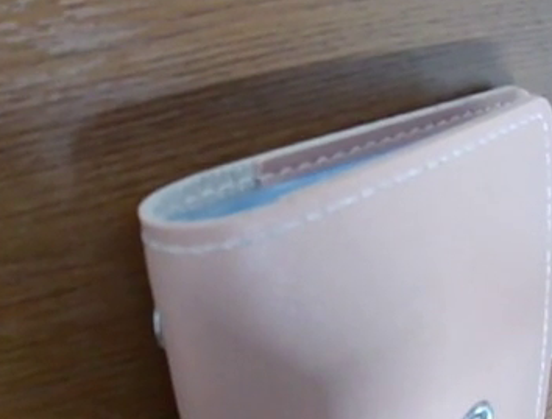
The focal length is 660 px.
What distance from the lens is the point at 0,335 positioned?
7.7 cm

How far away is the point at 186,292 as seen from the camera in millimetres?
74

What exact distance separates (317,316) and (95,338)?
2.9 cm

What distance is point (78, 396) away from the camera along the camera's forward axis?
84 mm

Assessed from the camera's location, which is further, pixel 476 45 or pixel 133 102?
pixel 476 45

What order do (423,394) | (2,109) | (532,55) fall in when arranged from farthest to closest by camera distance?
(532,55)
(423,394)
(2,109)

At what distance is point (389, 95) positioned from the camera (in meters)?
0.101

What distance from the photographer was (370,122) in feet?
0.328

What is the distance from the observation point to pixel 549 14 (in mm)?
119

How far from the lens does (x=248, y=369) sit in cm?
7.8

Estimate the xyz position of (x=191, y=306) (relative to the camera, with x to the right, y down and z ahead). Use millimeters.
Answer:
(-10, 11, 74)

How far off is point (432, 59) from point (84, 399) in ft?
0.246

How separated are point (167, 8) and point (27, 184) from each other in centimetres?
2.8

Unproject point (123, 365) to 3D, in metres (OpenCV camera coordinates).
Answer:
(-0.021, 0.021, 0.086)

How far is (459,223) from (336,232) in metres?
0.022

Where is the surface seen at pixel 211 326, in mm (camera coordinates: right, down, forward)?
(-7, 13, 75)

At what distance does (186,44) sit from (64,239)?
29 mm

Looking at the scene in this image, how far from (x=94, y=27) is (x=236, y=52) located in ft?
0.065

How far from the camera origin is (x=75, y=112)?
0.077 m

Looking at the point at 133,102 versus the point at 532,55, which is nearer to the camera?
the point at 133,102

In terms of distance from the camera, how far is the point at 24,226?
76 mm

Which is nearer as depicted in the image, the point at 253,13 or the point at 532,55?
the point at 253,13

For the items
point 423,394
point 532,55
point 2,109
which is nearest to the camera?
point 2,109
